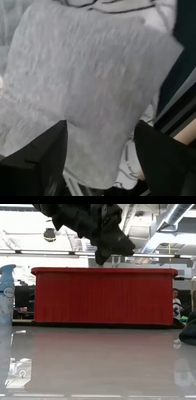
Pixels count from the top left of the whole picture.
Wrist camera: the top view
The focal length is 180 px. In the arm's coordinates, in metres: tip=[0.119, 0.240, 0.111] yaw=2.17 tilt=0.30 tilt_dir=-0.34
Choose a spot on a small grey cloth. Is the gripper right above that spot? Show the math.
Small grey cloth: at (82, 81)
Spot straight below the gripper: (102, 116)
Gap right in the image ~ -0.016 m
Gap up in the image ~ 0.021 m
Image right, in the arm's axes = (cos(yaw), sin(yaw)) = (cos(2.17), sin(2.17)) = (-0.564, 0.826)
Image up, in the arm's axes = (-sin(yaw), cos(yaw)) = (-0.826, -0.564)
Move = gap right * image right + gap up * image up = -0.016 * (-0.564, 0.826) + 0.021 * (-0.826, -0.564) = (-0.008, -0.025) m
New position = tip + move = (0.119, 0.240) + (-0.008, -0.025) = (0.111, 0.215) m
Distance to move = sqrt((-0.008)**2 + (-0.025)**2) = 0.026 m
Lined up (within 0.02 m)? 0.026 >= 0.02, so no
